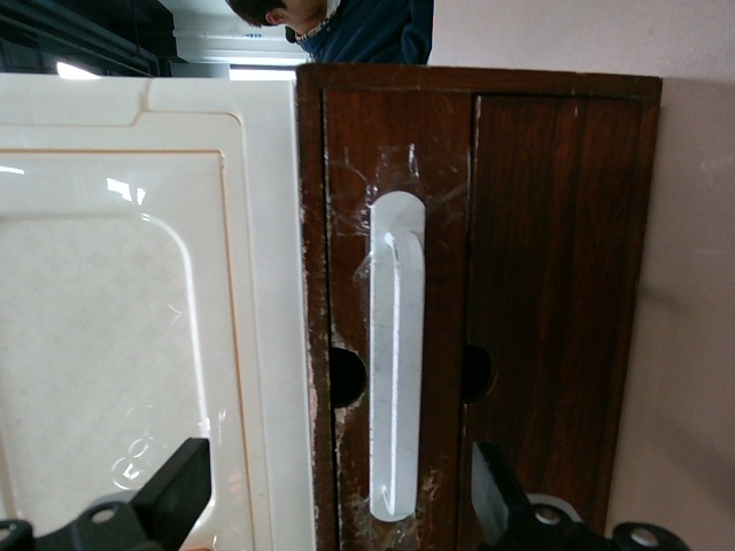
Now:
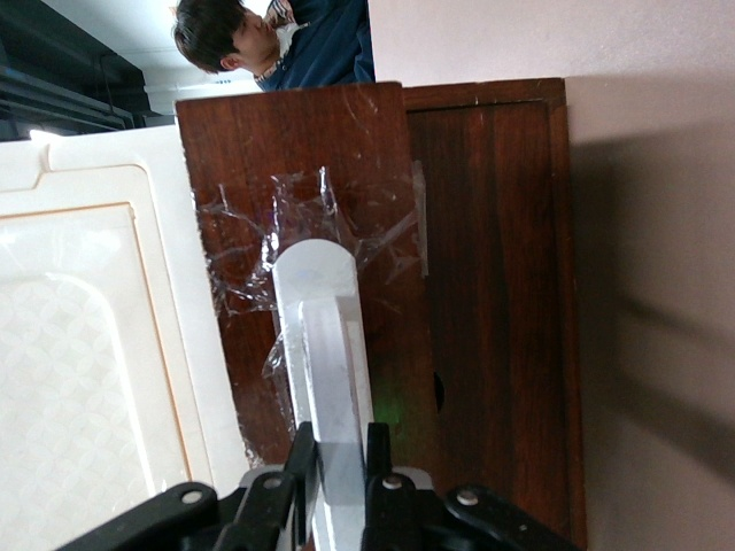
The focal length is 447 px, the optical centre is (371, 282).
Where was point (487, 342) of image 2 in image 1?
[543, 332]
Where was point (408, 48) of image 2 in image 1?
[477, 26]
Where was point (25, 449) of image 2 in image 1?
[94, 378]
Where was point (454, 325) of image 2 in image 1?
[514, 311]
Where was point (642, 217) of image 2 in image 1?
[732, 228]
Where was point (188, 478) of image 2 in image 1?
[241, 426]
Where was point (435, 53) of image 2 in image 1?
[511, 34]
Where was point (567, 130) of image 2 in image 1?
[656, 131]
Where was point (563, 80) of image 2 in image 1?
[661, 80]
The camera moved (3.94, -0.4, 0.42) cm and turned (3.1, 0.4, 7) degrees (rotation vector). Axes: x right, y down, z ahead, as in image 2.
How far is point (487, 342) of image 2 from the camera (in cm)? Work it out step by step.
Same point in image 1: (543, 332)
Lens distortion: small
Corrected for the turn = (543, 332) rotated by (-3.1, -0.4, -7) degrees = (547, 335)
Parallax in x = 547 - 487 = 60 px
Pixels from centre = 547 - 371 = 176 px
Depth = (focal length × move right - pixels from centre × move ahead) / parallax = (447 × 3.94 - 176 × 0.42) / 60 = (1761.18 - 73.92) / 60 = 1687.26 / 60 = 28.1 cm
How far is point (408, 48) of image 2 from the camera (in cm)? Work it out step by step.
Same point in image 1: (477, 26)
Lens distortion: small
Corrected for the turn = (477, 26) rotated by (-3.1, -0.4, -7) degrees = (441, 47)
Parallax in x = 441 - 408 = 33 px
Pixels from centre = 441 - 371 = 70 px
Depth = (focal length × move right - pixels from centre × move ahead) / parallax = (447 × 3.94 - 70 × 0.42) / 33 = (1761.18 - 29.4) / 33 = 1731.78 / 33 = 52.5 cm
